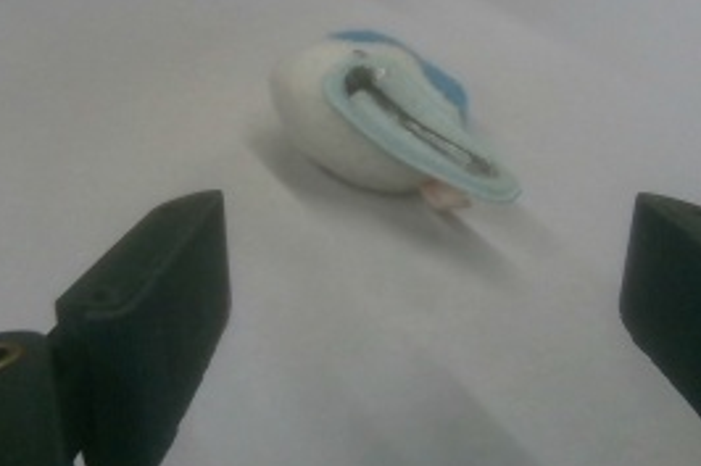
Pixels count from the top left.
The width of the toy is 43 millimeters.
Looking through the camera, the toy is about 166 millimeters away.
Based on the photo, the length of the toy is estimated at 66 millimeters.
